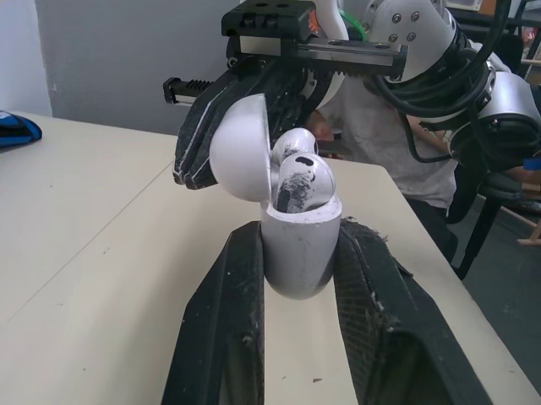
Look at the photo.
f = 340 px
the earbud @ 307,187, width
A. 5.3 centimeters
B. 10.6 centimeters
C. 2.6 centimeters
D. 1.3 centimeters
D
